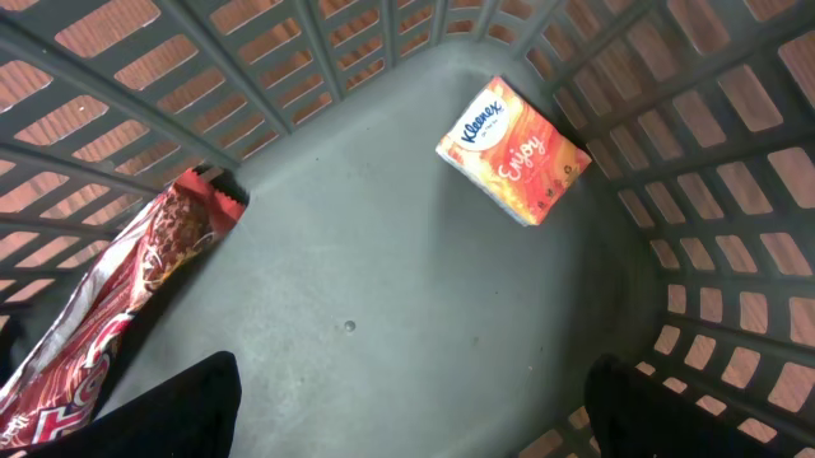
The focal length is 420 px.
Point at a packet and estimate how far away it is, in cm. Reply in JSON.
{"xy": [504, 146], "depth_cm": 22.9}
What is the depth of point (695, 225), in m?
0.208
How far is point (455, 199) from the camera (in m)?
0.256
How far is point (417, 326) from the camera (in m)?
0.253
